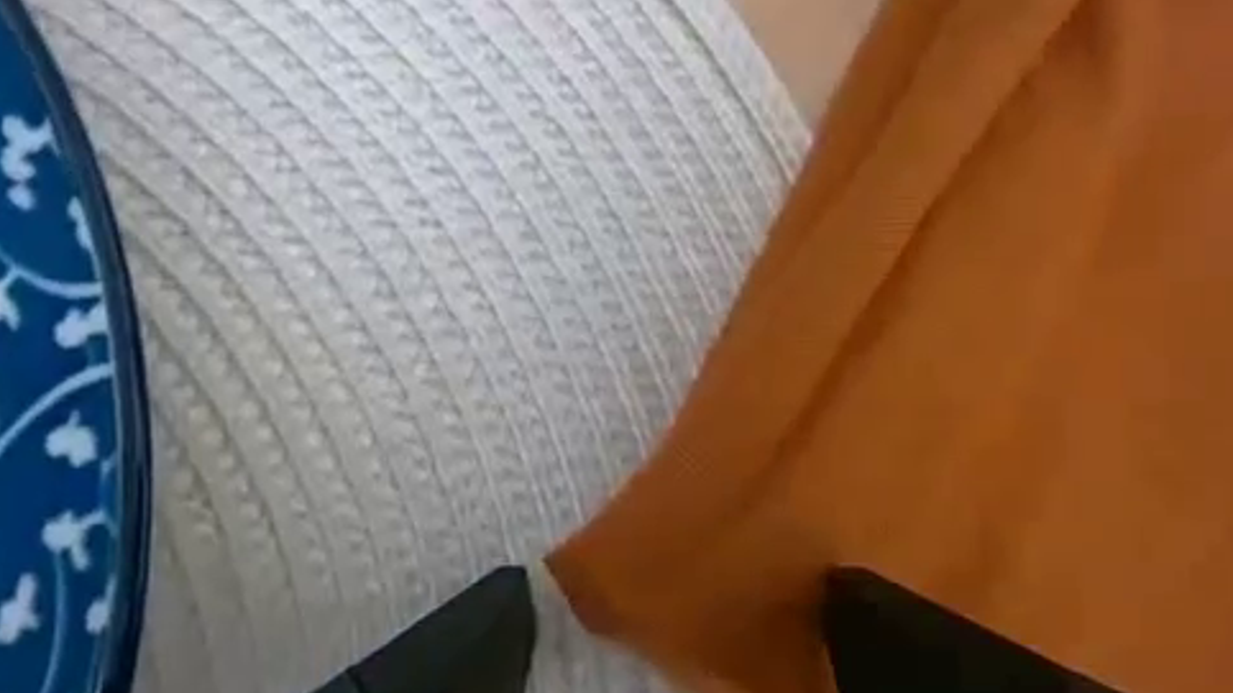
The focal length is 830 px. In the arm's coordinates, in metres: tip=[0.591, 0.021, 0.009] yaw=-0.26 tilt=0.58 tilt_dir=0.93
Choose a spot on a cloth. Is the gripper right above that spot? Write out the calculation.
Cloth: pixel (1047, 407)
Going straight down, the gripper lands at: (674, 596)
Offset right in the image: about 0.060 m
Offset up in the image: about 0.028 m
Image right, in the arm's axes = (cos(yaw), sin(yaw)) = (cos(-0.26), sin(-0.26)) = (0.966, -0.257)
Image up, in the arm's axes = (-sin(yaw), cos(yaw)) = (0.257, 0.966)
Move = offset right * image right + offset up * image up = 0.060 * (0.966, -0.257) + 0.028 * (0.257, 0.966) = (0.065, 0.012) m
Goal = tip + move = (0.591, 0.021) + (0.065, 0.012) = (0.656, 0.033) m
Distance to move = sqrt(0.065^2 + 0.012^2) = 0.066 m
Lined up (within 0.02 m)? 0.066 >= 0.02, so no
